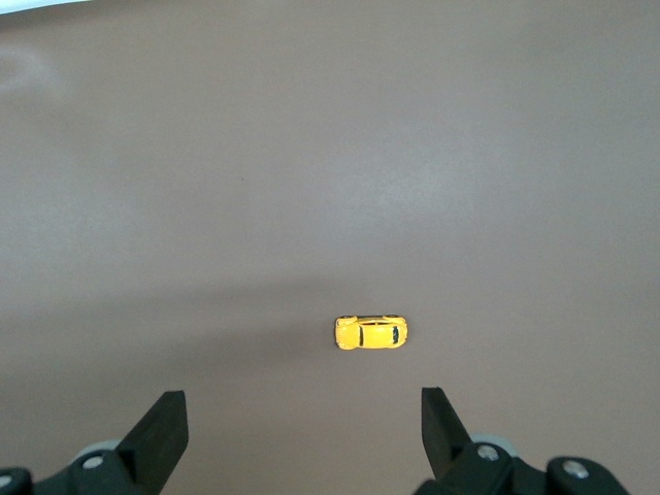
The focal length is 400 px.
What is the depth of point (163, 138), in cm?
60.6
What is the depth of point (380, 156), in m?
0.60
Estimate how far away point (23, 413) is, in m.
0.63
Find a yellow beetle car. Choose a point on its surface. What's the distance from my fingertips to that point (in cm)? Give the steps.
Where the fingertips would meet: at (306, 394), depth ≈ 16.4 cm
Yellow beetle car: at (367, 332), depth ≈ 57.3 cm
Ahead = object depth − fingertip depth = 57.3 − 16.4 = 40.9 cm
Right of the fingertips ≈ 6.1 cm
Down from the fingertips ≈ 6.0 cm
Distance = √(ahead² + right² + down²) = √(40.9² + 6.1² + 6.0²) = 41.8 cm
